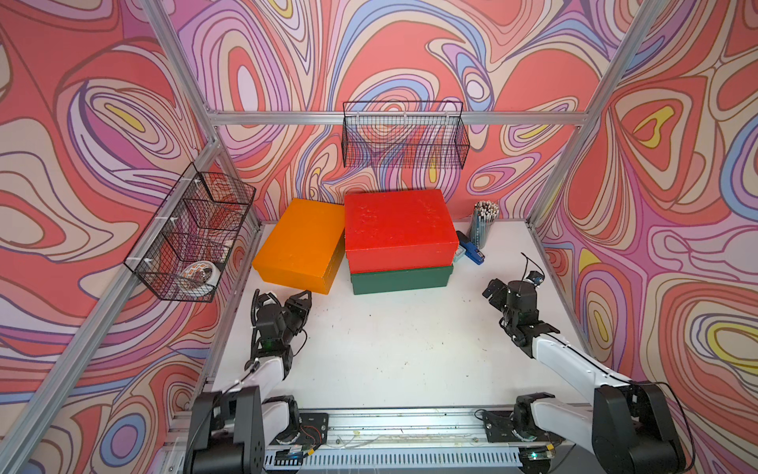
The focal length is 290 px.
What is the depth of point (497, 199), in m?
1.192
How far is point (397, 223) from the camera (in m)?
0.919
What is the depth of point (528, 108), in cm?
92.2
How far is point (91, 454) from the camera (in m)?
0.553
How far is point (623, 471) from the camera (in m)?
0.401
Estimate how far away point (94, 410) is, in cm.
55.9
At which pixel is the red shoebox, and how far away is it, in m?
(404, 230), 0.891 m
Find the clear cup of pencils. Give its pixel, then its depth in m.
(485, 212), 1.007 m
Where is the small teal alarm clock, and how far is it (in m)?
(460, 251), 1.093 m
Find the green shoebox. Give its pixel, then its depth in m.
(439, 277), 0.943 m
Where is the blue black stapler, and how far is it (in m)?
(470, 249), 1.092 m
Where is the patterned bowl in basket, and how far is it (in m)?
(197, 280), 0.711 m
